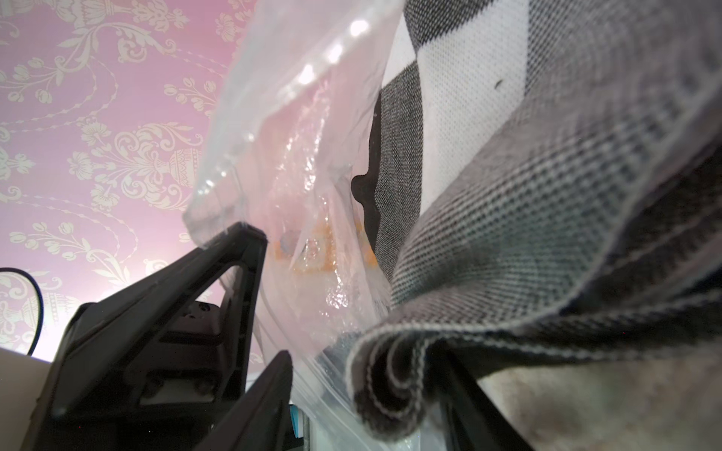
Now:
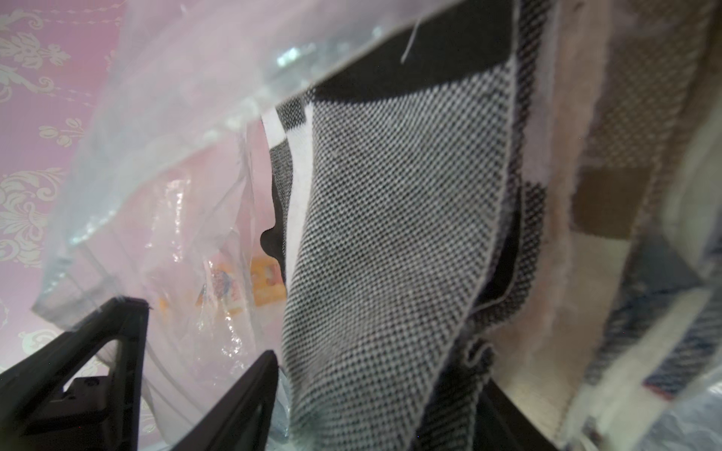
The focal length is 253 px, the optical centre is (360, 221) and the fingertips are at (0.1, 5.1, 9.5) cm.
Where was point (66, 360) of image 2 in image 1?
[197, 276]
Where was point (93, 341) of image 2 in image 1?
[219, 263]
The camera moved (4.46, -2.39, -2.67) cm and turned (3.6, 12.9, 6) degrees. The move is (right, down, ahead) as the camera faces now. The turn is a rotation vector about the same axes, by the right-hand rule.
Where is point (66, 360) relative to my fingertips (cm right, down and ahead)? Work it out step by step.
Match in image 1: (197, 276)
Lens distortion: small
Corrected for the turn = (197, 276) rotated by (-3.6, -12.9, -6) degrees = (106, 330)
Shift in x = 106 - 66 = 40 px
Pixels from centre = 106 - 360 = -254 px
Depth = (focal length × move right - pixels from centre × move ahead) / shift = (253 × 4.46 - (-254) × (-2.67)) / 40 = (1128.38 - 678.18) / 40 = 450.2 / 40 = 11.3 cm
Right of the camera ≈ -13.2 cm
Down from the camera ≈ 5.8 cm
From the fingertips = (right, down, depth) - fingertips = (-13.2, 5.8, 11.3) - (0.1, 5.1, 9.5) = (-13.3, 0.7, 1.8) cm
Would the fingertips close on that exact spot? no
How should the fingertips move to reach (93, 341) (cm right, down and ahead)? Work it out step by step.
Match in image 1: (219, 263)
Lens distortion: small
Corrected for the turn = (219, 263) rotated by (-3.6, -12.9, -6) degrees = (136, 309)
Shift in x = 136 - 93 = 43 px
Pixels from centre = 136 - 360 = -224 px
Depth = (focal length × move right - pixels from centre × move ahead) / shift = (253 × 4.46 - (-224) × (-2.67)) / 43 = (1128.38 - 598.08) / 43 = 530.3 / 43 = 12.3 cm
Right of the camera ≈ -13.1 cm
Down from the camera ≈ 5.5 cm
From the fingertips = (right, down, depth) - fingertips = (-13.1, 5.5, 12.3) - (0.1, 5.1, 9.5) = (-13.2, 0.4, 2.8) cm
Would the fingertips close on that exact spot? no
